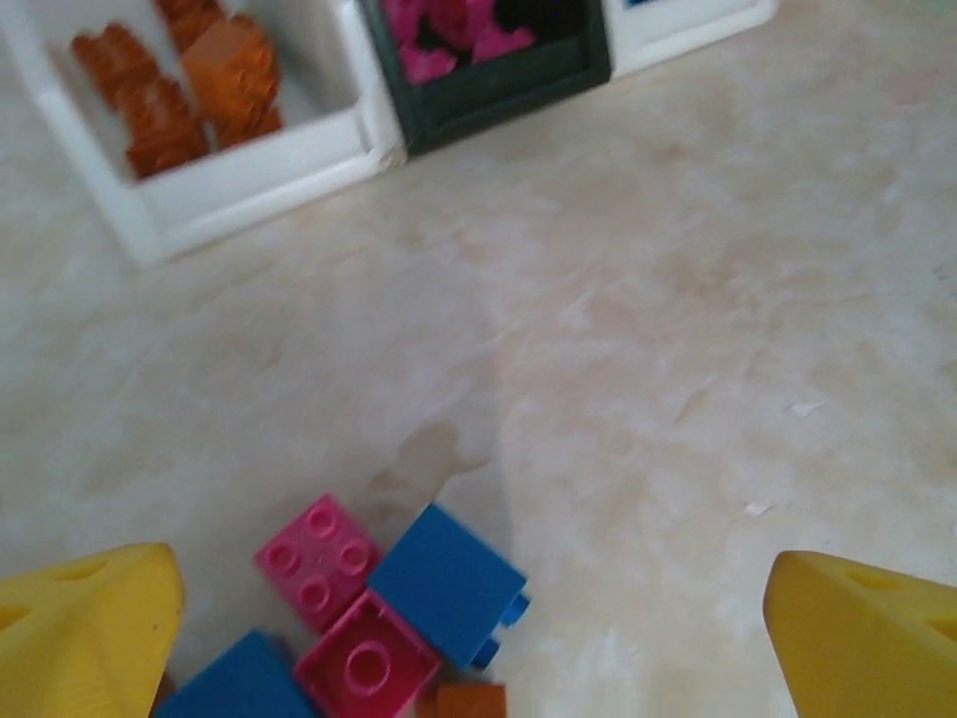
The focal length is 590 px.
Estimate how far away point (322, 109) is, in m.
0.301
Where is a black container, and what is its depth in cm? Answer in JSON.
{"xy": [440, 111], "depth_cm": 26.3}
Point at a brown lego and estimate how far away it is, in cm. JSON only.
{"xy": [114, 59], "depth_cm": 28.6}
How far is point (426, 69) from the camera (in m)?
0.296
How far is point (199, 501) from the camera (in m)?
0.213
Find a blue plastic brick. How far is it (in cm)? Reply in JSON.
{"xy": [443, 579], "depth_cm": 17.7}
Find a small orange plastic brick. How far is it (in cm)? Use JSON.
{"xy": [489, 694], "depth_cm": 16.3}
